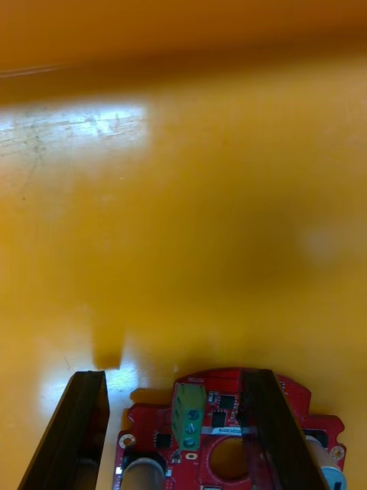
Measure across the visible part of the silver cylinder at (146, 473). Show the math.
Physical size ≈ 1.5 cm
Endpoints: (123, 473), (164, 473)
Apparent size = 164 - 123 = 41 px
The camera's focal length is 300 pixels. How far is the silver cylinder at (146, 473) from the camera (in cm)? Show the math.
Depth = focal length × physical size / apparent size = 300 × 1.5 / 41 = 11.0 cm
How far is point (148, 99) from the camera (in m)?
0.091
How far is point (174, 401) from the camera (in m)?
0.112
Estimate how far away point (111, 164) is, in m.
0.096
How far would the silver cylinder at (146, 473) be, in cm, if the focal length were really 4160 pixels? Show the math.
Depth = focal length × physical size / apparent size = 4160 × 1.5 / 41 = 152.2 cm
